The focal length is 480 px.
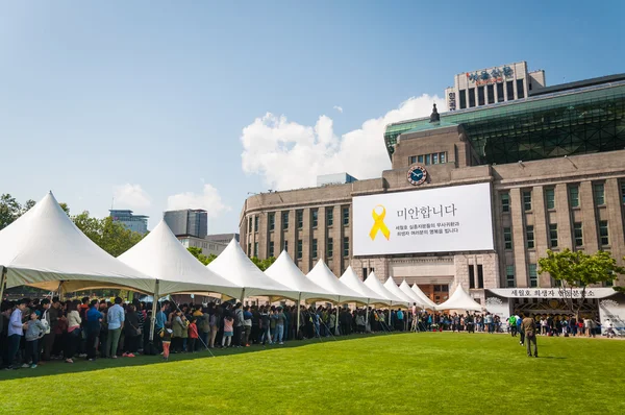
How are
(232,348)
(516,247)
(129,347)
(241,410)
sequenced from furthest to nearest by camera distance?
(516,247) → (232,348) → (129,347) → (241,410)

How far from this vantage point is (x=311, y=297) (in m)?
21.8

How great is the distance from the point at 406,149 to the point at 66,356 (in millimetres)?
47011

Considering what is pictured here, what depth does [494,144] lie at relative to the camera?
69.2 m

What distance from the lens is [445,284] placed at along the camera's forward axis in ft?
151

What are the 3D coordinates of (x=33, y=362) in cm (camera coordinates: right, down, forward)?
(-615, 341, 1048)

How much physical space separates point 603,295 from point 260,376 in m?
37.5

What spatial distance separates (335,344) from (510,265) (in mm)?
31550

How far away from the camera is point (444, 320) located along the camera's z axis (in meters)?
37.3

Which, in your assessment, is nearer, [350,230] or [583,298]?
[583,298]

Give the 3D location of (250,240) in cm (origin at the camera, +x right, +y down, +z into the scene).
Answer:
(-791, 419, 6066)

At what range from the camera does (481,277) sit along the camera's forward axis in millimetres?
44375

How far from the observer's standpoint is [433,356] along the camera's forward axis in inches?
572

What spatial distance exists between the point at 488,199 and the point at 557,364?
3375 cm

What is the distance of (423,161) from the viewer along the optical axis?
176 feet

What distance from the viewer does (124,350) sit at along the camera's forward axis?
1352cm

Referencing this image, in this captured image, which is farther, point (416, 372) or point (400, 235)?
point (400, 235)

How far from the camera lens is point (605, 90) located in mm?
59688

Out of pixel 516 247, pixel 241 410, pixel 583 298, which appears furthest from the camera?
pixel 516 247

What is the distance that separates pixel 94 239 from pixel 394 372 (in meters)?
48.5

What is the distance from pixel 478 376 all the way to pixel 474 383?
3.14 ft

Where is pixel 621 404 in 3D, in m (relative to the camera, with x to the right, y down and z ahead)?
(4.92, 3.13, 7.57)

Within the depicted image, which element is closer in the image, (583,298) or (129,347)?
(129,347)
